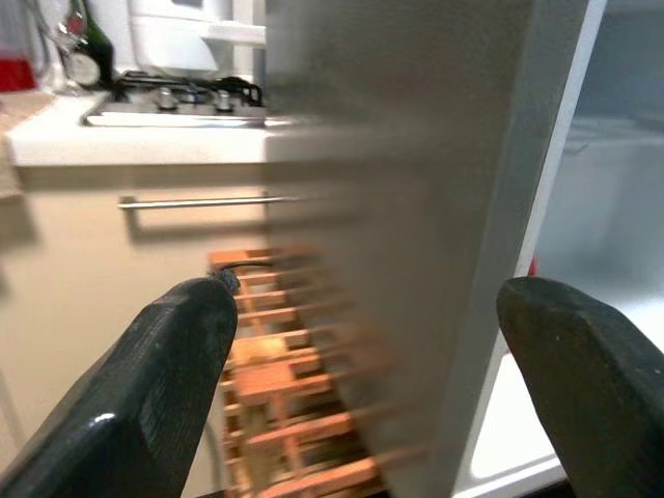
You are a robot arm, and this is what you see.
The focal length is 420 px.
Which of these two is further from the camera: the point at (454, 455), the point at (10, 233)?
the point at (10, 233)
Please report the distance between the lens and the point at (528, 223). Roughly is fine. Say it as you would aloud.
one hundred seventy-three millimetres
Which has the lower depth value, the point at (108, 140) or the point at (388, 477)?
the point at (388, 477)
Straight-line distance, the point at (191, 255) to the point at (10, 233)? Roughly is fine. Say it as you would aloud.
two hundred eight millimetres
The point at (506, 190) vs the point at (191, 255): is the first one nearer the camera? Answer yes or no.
yes
